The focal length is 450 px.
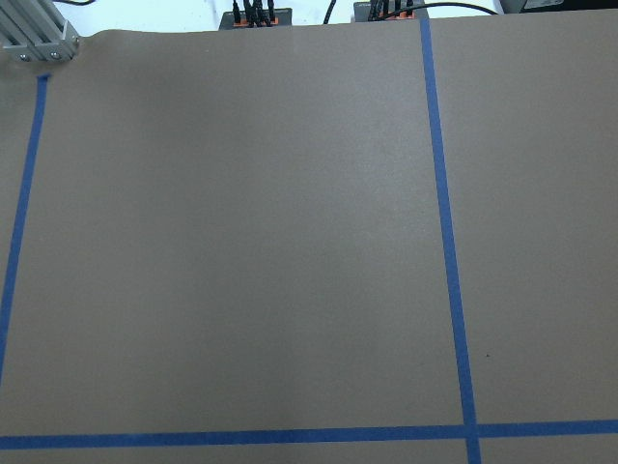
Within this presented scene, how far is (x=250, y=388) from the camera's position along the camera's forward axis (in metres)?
0.368

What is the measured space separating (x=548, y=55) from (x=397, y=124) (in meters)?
0.174

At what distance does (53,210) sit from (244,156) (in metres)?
0.189

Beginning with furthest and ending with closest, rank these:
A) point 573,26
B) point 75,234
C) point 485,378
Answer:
point 573,26 > point 75,234 > point 485,378

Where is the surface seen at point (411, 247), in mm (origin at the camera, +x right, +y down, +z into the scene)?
(92, 16, 397)

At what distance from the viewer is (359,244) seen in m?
0.400

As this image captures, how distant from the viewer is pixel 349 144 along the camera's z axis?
0.431 m

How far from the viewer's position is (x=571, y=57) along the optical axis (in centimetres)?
44.8

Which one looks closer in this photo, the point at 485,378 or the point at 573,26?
the point at 485,378

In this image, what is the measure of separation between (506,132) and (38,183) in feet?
1.495

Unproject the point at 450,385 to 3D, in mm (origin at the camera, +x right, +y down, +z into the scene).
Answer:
(115, 126, 362)

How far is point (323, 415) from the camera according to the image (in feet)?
1.179

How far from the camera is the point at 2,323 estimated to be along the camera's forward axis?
394 mm

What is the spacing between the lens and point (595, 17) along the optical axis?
0.461 m

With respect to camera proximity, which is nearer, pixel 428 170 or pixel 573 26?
pixel 428 170

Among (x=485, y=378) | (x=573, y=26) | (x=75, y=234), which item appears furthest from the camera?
(x=573, y=26)

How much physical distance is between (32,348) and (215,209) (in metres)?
0.199

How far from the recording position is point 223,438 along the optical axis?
0.357m

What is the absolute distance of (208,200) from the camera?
1.377ft

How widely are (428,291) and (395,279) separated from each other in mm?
29

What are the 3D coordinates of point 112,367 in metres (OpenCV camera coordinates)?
(-0.167, 0.117, 0.378)

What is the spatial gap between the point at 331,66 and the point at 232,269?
23.1cm

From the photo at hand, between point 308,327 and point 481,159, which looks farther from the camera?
point 481,159
